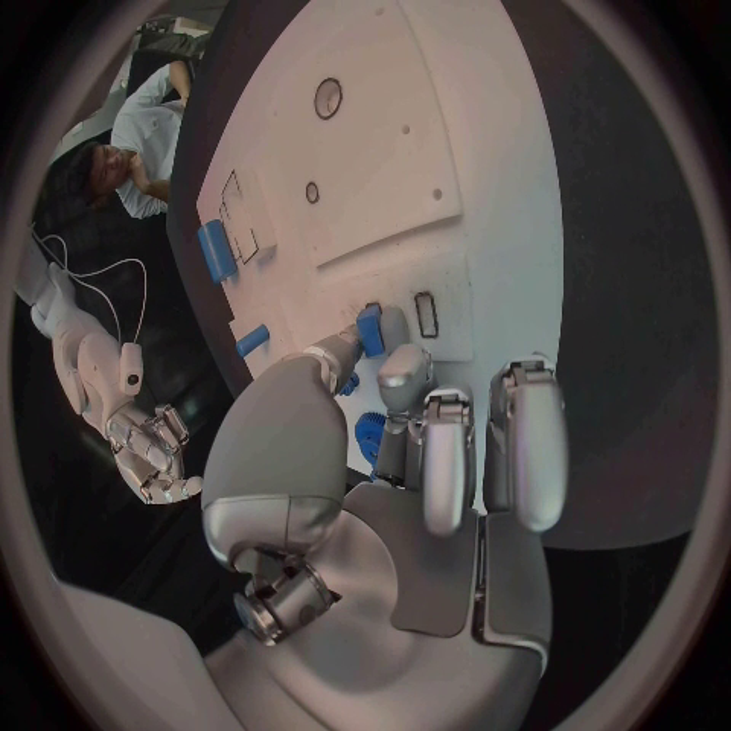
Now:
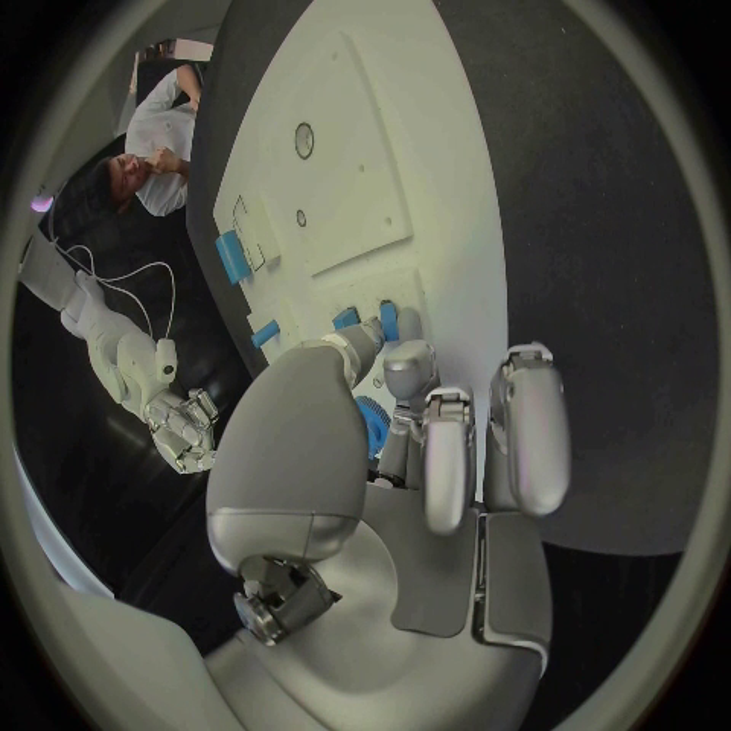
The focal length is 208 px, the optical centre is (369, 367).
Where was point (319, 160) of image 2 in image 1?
[346, 121]
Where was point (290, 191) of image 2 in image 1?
[300, 160]
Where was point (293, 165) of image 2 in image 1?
[309, 129]
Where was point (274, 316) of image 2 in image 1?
[264, 319]
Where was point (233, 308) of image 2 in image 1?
[213, 315]
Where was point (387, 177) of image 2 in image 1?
[439, 143]
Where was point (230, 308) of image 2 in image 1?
[209, 315]
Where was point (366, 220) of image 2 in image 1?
[405, 191]
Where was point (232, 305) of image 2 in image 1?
[211, 311]
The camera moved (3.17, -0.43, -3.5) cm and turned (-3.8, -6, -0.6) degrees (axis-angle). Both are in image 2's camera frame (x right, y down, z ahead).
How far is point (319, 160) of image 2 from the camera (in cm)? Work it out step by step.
In image 1: (346, 121)
Lens distortion: too large to triangulate
Depth by eye ~ 11.6 cm
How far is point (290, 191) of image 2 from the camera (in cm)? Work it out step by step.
In image 1: (300, 160)
Lens distortion: too large to triangulate
Depth by eye ~ 14.6 cm
